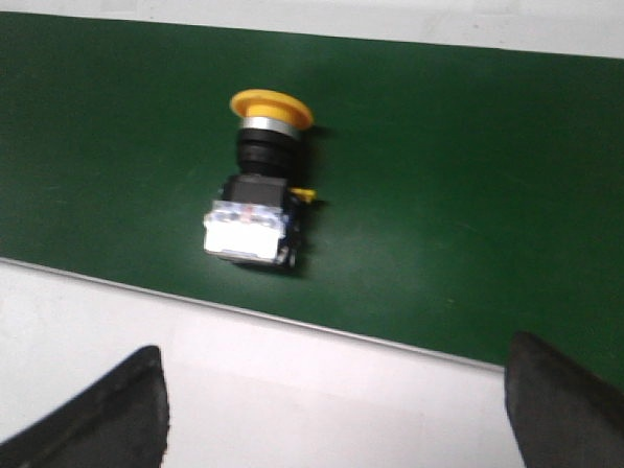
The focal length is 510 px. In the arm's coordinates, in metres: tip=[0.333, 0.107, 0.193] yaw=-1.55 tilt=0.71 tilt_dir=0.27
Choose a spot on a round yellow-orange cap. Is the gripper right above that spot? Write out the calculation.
Round yellow-orange cap: pixel (254, 101)
Spot straight below the gripper: (406, 395)
Gap right in the image ≈ -0.048 m
Gap up in the image ≈ 0.122 m
Image right, in the arm's axes = (cos(yaw), sin(yaw)) = (cos(-1.55), sin(-1.55)) = (0.021, -1.000)
Image up, in the arm's axes = (-sin(yaw), cos(yaw)) = (1.000, 0.021)
Move = gap right * image right + gap up * image up = -0.048 * (0.021, -1.000) + 0.122 * (1.000, 0.021) = (0.121, 0.051) m
Goal = tip + move = (0.333, 0.107) + (0.121, 0.051) = (0.454, 0.158) m
Length of the move = sqrt(0.121^2 + 0.051^2) = 0.131 m
Lined up (within 0.02 m)? 0.131 >= 0.02, so no
